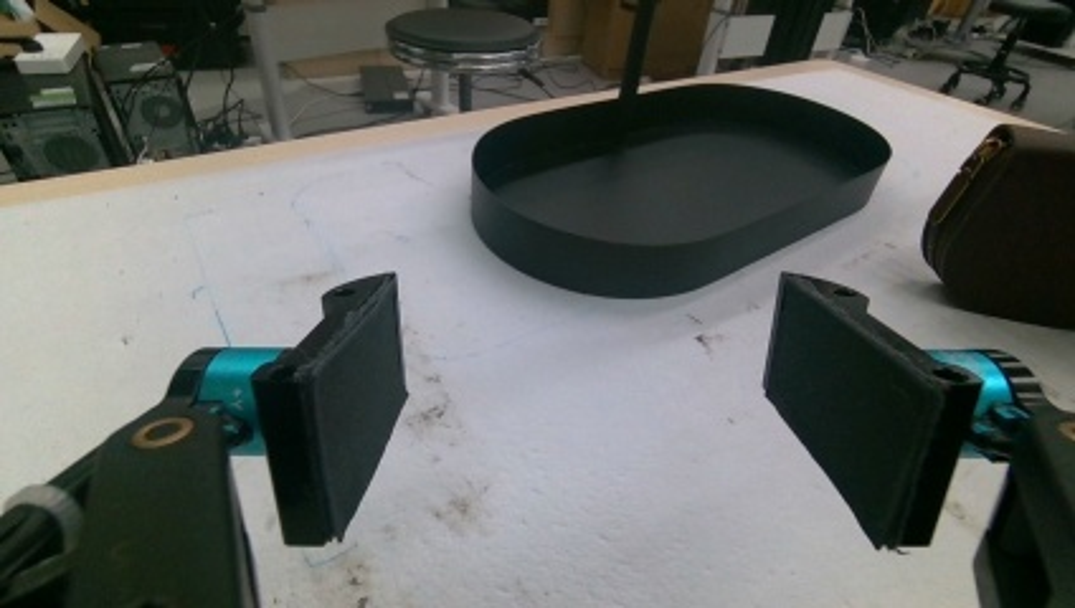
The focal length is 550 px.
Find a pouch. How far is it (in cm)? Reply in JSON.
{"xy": [997, 236], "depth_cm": 24.8}
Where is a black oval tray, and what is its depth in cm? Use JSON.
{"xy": [637, 196], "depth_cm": 33.9}
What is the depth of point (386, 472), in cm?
17.7
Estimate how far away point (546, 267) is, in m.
0.26
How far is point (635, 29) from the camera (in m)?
0.34
